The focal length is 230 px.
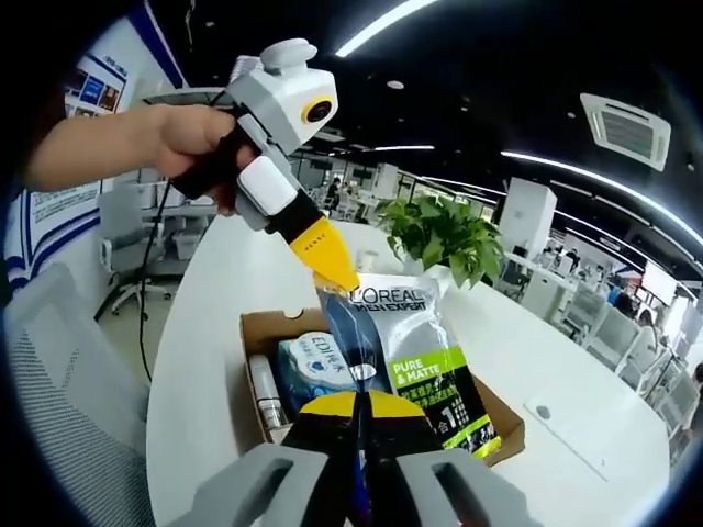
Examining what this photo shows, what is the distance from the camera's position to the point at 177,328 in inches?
12.31

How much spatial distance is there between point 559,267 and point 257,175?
5339 mm

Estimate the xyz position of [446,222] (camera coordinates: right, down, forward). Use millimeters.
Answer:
(209, -150, 536)

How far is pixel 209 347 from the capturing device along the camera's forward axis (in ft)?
1.00

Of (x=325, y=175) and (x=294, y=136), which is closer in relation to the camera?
(x=294, y=136)

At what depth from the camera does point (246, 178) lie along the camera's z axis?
0.10 meters

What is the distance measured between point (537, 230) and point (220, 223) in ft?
18.05

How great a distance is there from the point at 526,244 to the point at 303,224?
554.5 centimetres

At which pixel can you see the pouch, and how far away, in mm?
(423, 356), 141 mm

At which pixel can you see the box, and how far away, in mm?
[260, 327], 293 mm

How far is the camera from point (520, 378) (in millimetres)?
393

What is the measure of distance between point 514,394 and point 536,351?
26.4cm

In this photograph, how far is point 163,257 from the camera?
5.493 feet

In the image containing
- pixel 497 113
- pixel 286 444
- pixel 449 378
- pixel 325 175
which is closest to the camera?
pixel 286 444

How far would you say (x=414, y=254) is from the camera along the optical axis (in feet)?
1.94

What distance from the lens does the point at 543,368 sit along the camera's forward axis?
43.5 cm

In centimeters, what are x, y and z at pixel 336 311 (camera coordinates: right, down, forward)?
(-1.5, 1.7, 13.8)

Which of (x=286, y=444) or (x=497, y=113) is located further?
(x=497, y=113)

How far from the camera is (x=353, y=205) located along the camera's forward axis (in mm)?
5820
